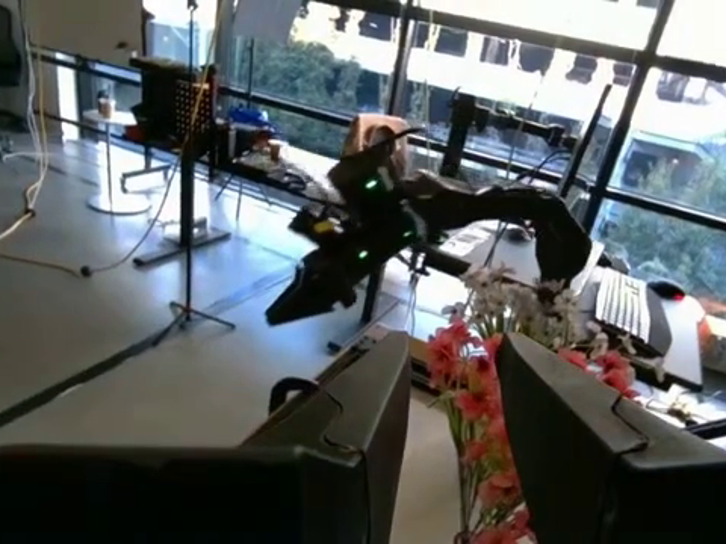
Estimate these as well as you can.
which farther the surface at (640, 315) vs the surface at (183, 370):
the surface at (183, 370)
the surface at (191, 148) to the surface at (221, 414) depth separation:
44 centimeters
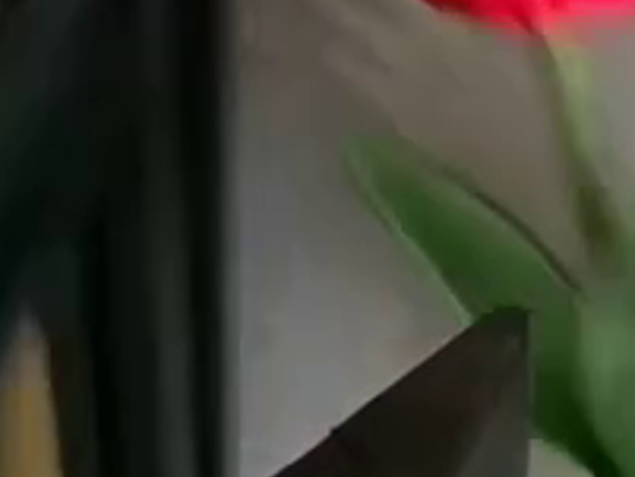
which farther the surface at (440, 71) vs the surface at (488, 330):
the surface at (440, 71)
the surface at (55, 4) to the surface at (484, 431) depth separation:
3 centimeters
